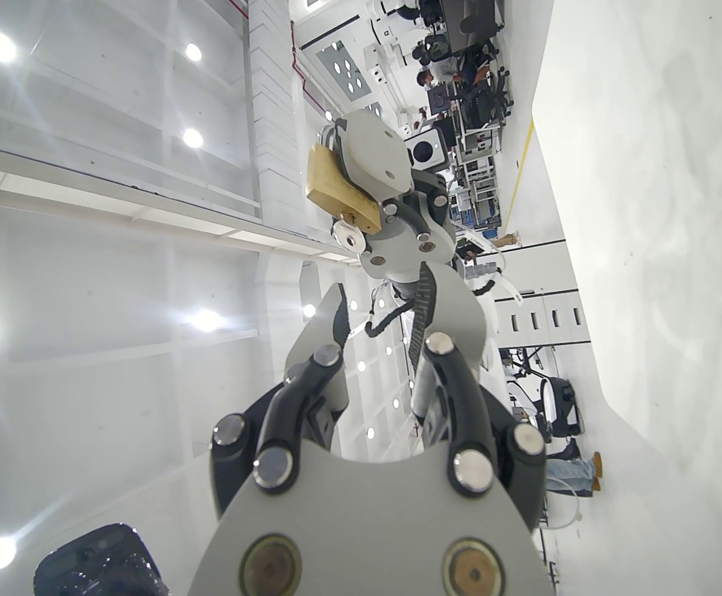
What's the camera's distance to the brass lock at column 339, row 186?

187 mm.

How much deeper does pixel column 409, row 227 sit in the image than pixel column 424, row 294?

97 mm.

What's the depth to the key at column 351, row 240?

207 mm.

